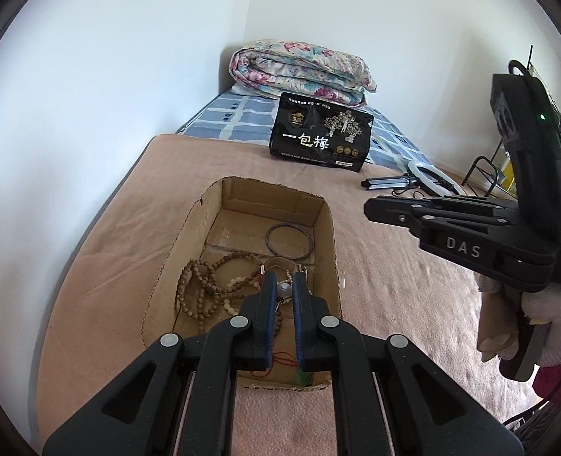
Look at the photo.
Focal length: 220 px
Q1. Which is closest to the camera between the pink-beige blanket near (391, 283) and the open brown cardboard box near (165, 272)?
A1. Looks like the open brown cardboard box.

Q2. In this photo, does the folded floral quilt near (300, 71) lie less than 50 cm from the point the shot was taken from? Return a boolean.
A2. false

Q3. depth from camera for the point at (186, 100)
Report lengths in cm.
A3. It's about 60.4 cm away.

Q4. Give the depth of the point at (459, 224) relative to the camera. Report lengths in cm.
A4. 9.4 cm or so.

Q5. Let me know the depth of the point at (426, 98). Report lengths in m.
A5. That's 1.286 m.

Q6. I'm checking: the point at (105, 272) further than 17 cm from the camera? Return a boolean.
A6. true

